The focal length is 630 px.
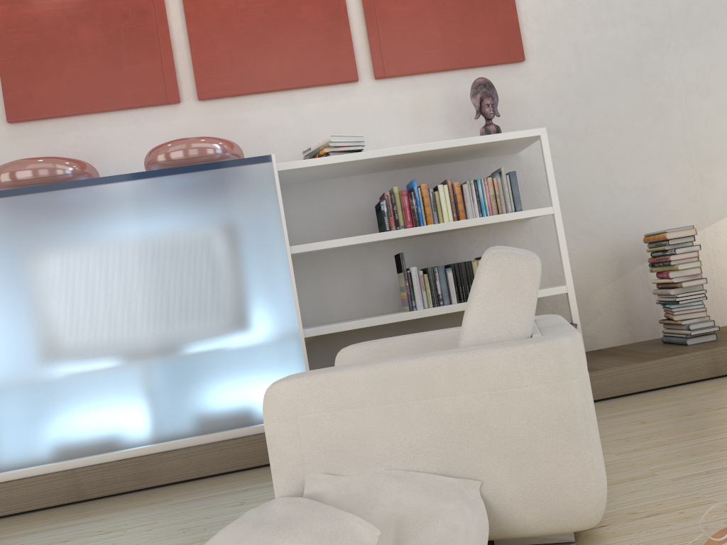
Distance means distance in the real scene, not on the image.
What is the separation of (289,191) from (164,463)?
175cm

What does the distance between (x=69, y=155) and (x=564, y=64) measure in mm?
3202

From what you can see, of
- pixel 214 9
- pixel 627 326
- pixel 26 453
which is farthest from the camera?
pixel 627 326

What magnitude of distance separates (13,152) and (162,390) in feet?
5.91

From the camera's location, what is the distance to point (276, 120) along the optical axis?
394 centimetres

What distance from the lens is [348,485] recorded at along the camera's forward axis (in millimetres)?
1738

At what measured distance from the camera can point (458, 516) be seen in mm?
1610

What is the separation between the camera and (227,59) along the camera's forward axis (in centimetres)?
388

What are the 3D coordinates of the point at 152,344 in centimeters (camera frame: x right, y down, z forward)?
(-104, 36, 312)

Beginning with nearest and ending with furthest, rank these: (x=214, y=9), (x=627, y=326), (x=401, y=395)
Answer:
(x=401, y=395) < (x=214, y=9) < (x=627, y=326)

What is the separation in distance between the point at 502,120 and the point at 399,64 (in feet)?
2.50

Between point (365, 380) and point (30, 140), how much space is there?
3.03 meters

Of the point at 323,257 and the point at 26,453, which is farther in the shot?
the point at 323,257

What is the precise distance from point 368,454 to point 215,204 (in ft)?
6.07

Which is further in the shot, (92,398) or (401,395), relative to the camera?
(92,398)

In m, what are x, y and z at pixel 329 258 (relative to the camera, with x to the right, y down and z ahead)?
(-0.21, -0.09, 3.93)

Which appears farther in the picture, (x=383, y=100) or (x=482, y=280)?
(x=383, y=100)

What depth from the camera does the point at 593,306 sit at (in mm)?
4128

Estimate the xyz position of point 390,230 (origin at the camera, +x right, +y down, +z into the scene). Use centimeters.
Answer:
(15, -24, 357)

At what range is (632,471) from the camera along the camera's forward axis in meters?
2.23

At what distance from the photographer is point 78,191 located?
10.2 ft

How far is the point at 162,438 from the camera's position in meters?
3.11

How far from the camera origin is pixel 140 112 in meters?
3.84
